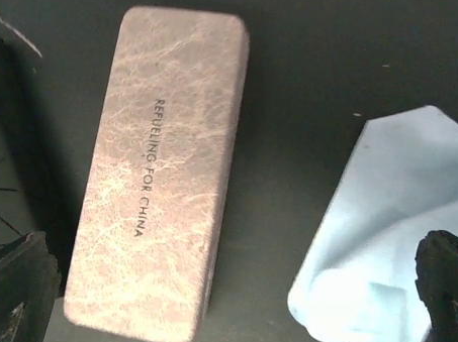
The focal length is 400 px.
Determine the physical width of the grey oblong textured case.
[A] 4.7 cm
[B] 6.6 cm
=> [B]
What is the longest dimension of the grey oblong textured case?
[A] 9.3 cm
[B] 15.6 cm
=> [B]
Say how far the grey oblong textured case located at x=140, y=278 is from the light blue cloth located at x=421, y=176.
[A] 115.5 cm
[B] 15.1 cm
[C] 29.7 cm
[D] 58.6 cm
=> [B]
